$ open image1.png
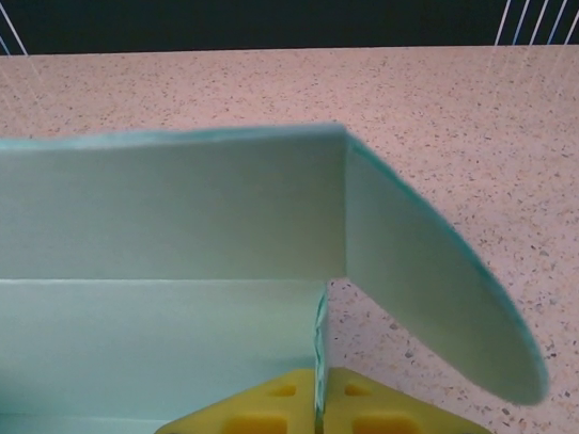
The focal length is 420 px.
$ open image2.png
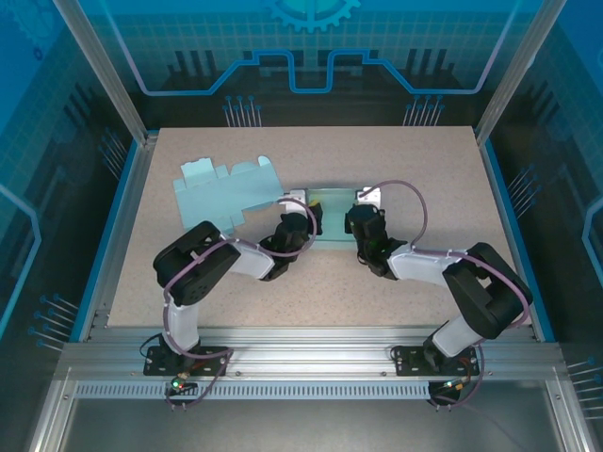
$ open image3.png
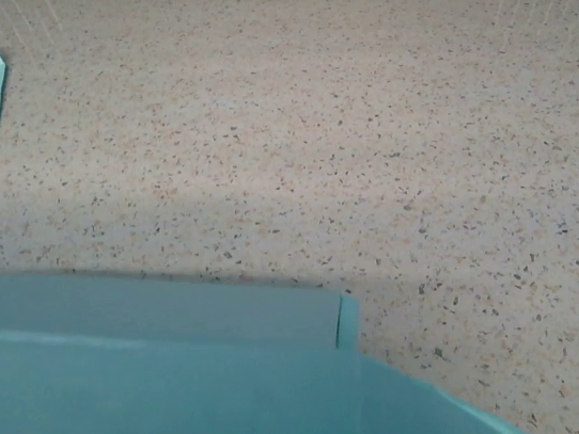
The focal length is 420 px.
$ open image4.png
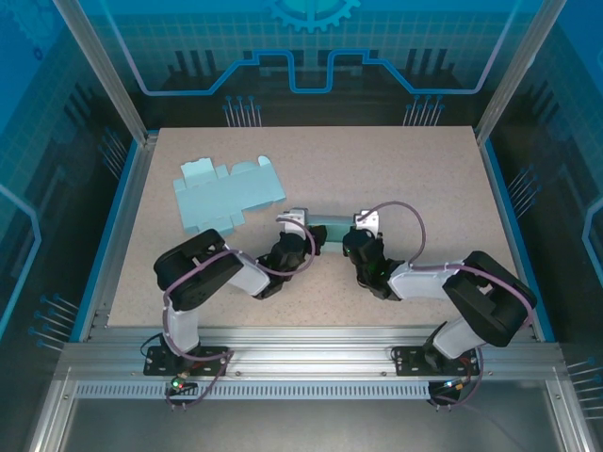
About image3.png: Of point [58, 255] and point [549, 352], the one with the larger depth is point [58, 255].
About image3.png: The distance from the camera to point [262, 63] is 340 mm.
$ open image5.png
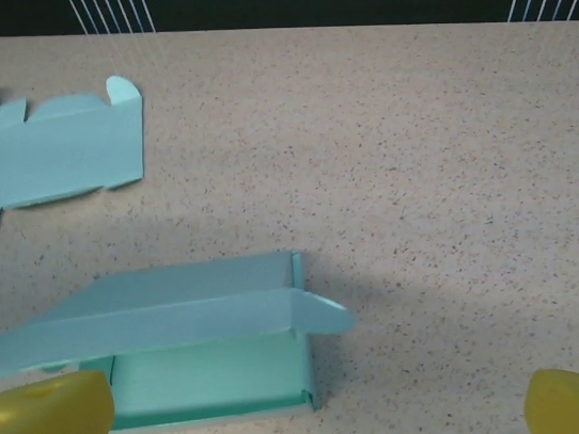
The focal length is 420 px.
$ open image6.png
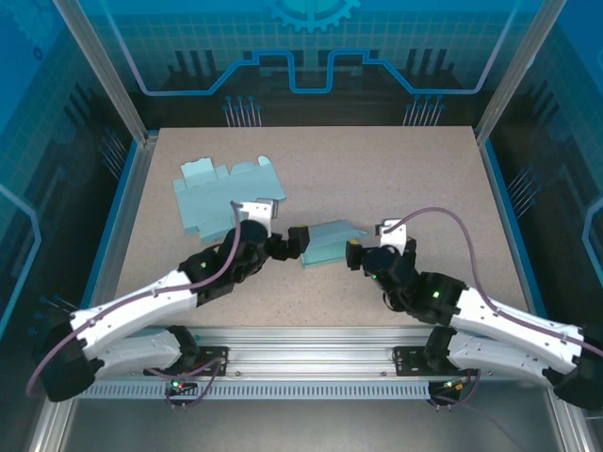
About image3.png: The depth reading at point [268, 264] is 212 mm.
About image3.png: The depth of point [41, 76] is 350 mm.
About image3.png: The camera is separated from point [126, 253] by 223 mm.
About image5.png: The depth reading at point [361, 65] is 521 mm.
